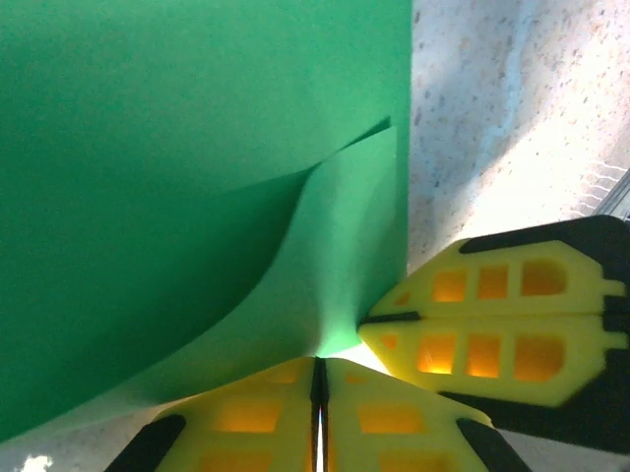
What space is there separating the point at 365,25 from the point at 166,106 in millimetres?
39

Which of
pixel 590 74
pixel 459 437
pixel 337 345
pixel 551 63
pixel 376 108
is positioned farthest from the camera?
pixel 590 74

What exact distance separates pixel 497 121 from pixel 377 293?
0.229 ft

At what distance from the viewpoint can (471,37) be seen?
0.094 metres

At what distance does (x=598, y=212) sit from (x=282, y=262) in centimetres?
42.1

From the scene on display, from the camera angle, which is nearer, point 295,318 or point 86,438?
point 86,438

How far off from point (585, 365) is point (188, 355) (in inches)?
2.94

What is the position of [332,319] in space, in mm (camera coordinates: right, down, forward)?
(4, 22, 100)

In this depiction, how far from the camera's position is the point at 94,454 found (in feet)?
0.224

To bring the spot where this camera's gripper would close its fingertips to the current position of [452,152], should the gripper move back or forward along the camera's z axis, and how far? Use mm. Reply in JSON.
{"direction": "forward", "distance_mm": 20}

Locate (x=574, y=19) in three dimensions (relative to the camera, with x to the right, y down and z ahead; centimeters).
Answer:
(9.1, -7.6, 13.3)

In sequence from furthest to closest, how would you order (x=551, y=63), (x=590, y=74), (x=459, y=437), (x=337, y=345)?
(x=590, y=74) > (x=551, y=63) > (x=337, y=345) > (x=459, y=437)

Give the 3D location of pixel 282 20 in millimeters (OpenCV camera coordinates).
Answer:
(-5, -31, 55)

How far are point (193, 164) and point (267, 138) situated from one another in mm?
13

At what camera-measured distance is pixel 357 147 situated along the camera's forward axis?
7.8 centimetres

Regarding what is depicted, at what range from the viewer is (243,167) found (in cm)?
6.2

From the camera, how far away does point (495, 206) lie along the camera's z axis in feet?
0.523

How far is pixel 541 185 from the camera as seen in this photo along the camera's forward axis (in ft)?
0.640

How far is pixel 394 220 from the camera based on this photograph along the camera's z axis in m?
0.102

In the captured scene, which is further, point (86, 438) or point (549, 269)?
point (549, 269)

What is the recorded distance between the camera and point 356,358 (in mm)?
129

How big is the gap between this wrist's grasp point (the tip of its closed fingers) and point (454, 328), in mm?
35

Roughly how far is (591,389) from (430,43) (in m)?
0.077

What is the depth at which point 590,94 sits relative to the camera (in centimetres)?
18.5

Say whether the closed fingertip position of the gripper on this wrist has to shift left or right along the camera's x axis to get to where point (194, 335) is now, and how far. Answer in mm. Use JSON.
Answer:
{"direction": "left", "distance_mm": 22}

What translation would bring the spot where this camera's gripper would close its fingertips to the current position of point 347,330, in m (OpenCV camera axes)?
(0.008, -0.007, 0.017)
